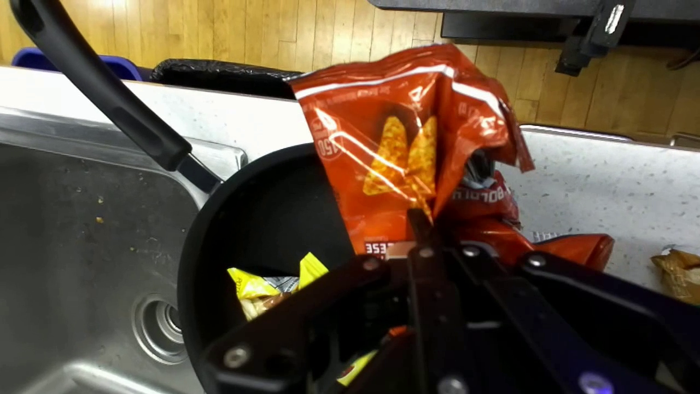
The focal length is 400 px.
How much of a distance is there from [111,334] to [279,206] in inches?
17.40

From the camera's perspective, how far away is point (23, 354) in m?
0.58

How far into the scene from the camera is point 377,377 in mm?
83

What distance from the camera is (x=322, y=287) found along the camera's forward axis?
0.11 meters

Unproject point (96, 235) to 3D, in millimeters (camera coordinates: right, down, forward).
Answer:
(-352, 53, 552)

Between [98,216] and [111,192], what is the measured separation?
0.146 feet

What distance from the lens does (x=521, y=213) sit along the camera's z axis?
0.28 m

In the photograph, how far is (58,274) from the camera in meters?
0.58

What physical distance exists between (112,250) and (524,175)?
1.749ft

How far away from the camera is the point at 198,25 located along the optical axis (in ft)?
4.40

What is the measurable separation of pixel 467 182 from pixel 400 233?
0.03 metres

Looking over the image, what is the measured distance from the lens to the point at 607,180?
256 millimetres

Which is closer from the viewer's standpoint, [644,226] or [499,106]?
[499,106]

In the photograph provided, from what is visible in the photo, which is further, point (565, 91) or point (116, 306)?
point (565, 91)

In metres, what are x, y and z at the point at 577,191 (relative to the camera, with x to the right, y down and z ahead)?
(0.147, -0.004, 0.263)

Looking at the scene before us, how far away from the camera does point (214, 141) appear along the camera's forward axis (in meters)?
0.34

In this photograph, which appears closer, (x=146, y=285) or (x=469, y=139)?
(x=469, y=139)

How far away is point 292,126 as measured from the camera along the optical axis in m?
0.32

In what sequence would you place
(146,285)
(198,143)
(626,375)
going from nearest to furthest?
(626,375)
(198,143)
(146,285)

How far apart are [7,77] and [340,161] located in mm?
434

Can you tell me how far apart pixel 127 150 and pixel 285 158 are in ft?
0.67

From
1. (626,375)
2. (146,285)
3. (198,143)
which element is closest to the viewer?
(626,375)

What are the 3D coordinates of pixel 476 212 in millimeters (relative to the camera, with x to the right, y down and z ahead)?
(49, 6, 157)
